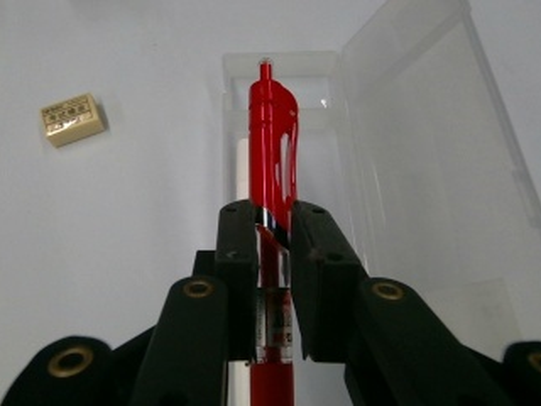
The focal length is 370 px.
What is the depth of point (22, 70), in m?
0.246
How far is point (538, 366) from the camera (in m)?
0.054
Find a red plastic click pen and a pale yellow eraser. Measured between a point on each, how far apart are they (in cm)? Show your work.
Red plastic click pen: pixel (273, 104), depth: about 9.6 cm
Pale yellow eraser: pixel (71, 120), depth: about 21.5 cm
Difference in the image plane: about 10.8 cm
Depth difference = 21.5 - 9.6 = 11.9 cm
Distance = sqrt(difference in the image plane^2 + depth difference^2) = sqrt(10.8^2 + 11.9^2) = 16.1 cm
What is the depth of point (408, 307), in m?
0.063
